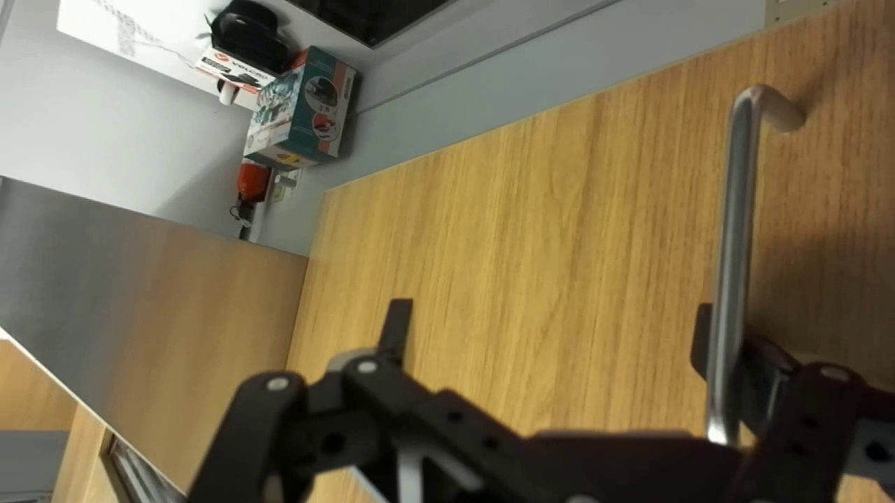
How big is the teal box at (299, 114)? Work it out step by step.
Physical size ≈ 33.6 cm
Opposite edges: (286, 170), (316, 47)
Size in pixels = √((316 - 286)² + (170 - 47)²) = 127 px
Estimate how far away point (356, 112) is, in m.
1.311
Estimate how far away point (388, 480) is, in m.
0.106
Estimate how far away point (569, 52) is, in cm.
81.6
